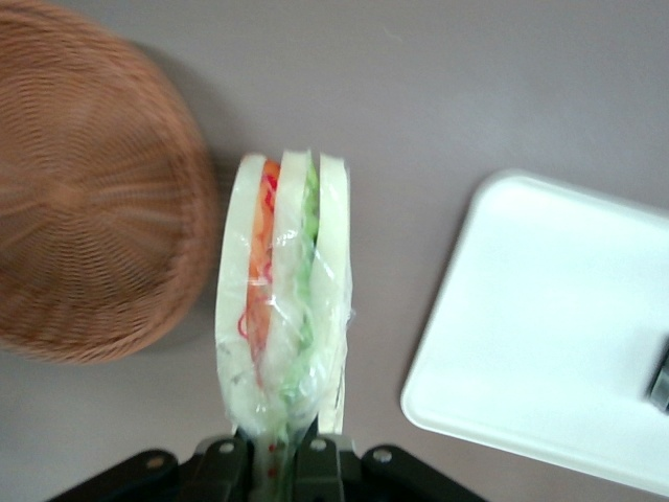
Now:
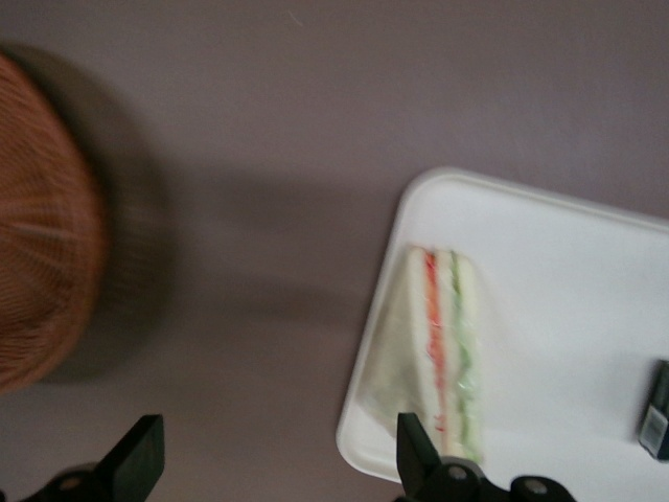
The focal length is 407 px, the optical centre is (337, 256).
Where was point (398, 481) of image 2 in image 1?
[450, 437]
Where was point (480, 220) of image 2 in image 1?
[537, 216]
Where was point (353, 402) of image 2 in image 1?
[416, 373]
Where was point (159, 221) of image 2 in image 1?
hidden
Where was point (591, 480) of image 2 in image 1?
[608, 432]
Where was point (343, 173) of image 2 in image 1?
[424, 171]
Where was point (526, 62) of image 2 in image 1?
[587, 85]
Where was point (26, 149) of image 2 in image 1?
[136, 138]
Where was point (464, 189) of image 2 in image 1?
[527, 190]
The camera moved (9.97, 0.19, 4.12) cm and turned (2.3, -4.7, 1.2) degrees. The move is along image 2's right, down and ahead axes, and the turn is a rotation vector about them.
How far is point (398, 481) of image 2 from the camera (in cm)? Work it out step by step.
In image 1: (450, 437)
Lens distortion: small
Without the rotation = (450, 437) rotated by (-2.3, 4.7, -1.2) degrees = (494, 459)
Disparity in x = 494 - 398 = 96 px
Pixels from centre = 494 - 337 = 157 px
Depth = (focal length * move right - pixels from centre * move ahead) / disparity = (407 * 9.97 - 157 * 4.12) / 96 = (4057.79 - 646.84) / 96 = 3410.95 / 96 = 35.5 cm
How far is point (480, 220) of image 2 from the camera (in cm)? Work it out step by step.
In image 1: (537, 216)
Lens distortion: small
Without the rotation = (537, 216) rotated by (-2.3, 4.7, -1.2) degrees = (579, 226)
Disparity in x = 579 - 480 = 99 px
Pixels from centre = 579 - 337 = 242 px
Depth = (focal length * move right - pixels from centre * move ahead) / disparity = (407 * 9.97 - 242 * 4.12) / 99 = (4057.79 - 997.04) / 99 = 3060.75 / 99 = 30.9 cm
